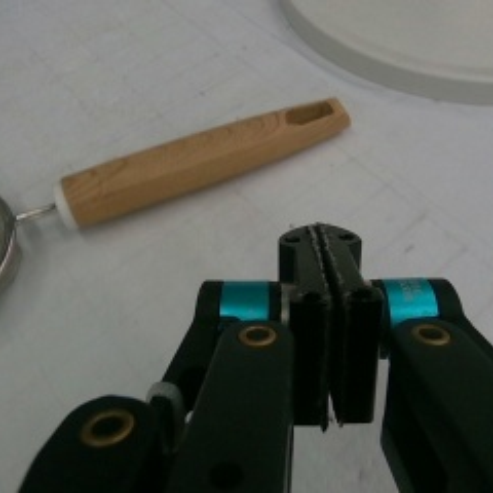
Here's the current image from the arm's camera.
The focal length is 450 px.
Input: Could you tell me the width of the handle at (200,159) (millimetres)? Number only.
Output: 19
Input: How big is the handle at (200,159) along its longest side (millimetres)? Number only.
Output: 121
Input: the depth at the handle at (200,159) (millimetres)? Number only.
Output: 171
